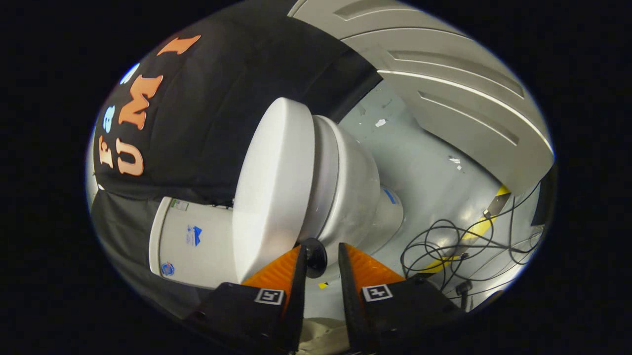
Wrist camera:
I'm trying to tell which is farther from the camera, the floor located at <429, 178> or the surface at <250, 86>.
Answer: the surface at <250, 86>
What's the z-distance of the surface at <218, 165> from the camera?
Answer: approximately 98.1 cm
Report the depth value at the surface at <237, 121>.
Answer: approximately 79.5 cm
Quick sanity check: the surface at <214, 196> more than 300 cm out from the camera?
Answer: no
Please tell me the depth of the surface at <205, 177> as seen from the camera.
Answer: approximately 100.7 cm
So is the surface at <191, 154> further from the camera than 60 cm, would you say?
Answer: yes
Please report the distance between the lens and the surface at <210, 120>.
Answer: approximately 70.1 cm
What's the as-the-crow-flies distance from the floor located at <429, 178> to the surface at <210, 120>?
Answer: approximately 110.0 cm
